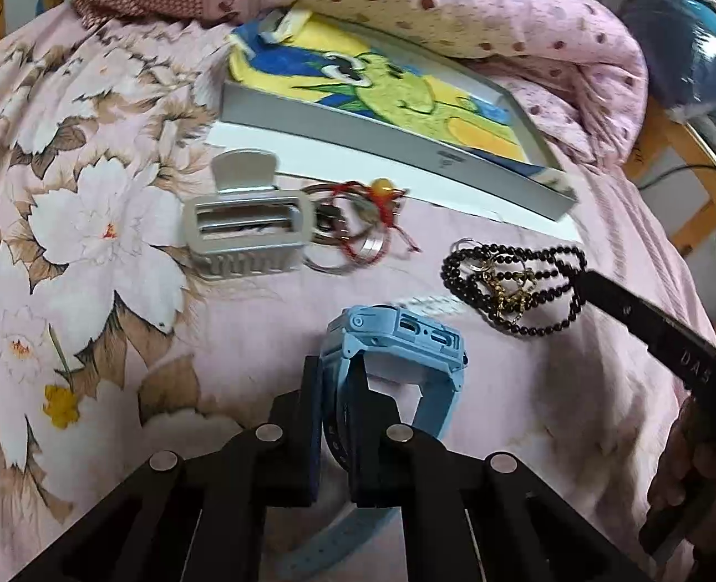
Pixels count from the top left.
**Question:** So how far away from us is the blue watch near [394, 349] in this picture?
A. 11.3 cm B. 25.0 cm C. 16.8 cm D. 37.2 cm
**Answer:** A

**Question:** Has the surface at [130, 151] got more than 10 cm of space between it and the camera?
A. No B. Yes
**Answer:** B

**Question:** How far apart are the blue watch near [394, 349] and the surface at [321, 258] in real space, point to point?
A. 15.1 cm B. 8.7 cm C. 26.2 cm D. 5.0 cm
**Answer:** B

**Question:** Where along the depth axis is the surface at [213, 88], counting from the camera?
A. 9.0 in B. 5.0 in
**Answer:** A

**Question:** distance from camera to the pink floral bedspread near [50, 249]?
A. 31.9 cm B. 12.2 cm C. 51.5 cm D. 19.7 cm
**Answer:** B

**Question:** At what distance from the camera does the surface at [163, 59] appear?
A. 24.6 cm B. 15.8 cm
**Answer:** A

